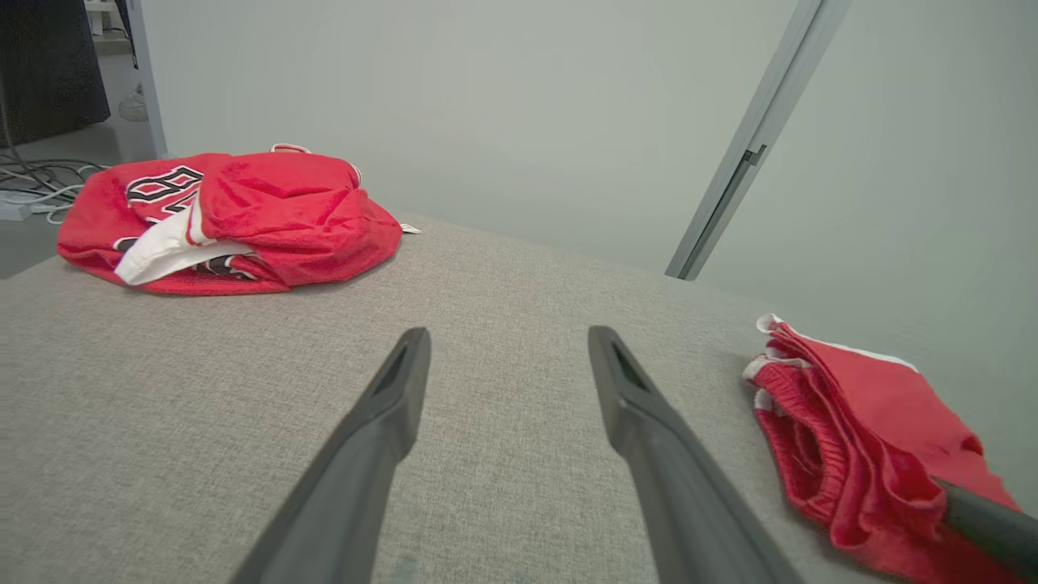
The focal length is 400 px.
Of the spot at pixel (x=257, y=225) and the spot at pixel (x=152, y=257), the spot at pixel (x=257, y=225) is higher.
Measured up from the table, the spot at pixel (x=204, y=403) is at 0.0 cm.
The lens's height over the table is 18.1 cm.
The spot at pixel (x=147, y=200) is 2.7 cm above the table.
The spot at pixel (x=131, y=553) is 0.0 cm above the table.
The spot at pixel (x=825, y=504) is 1.9 cm above the table.
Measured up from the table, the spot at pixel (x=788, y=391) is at 3.3 cm.
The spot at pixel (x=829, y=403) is 4.5 cm above the table.
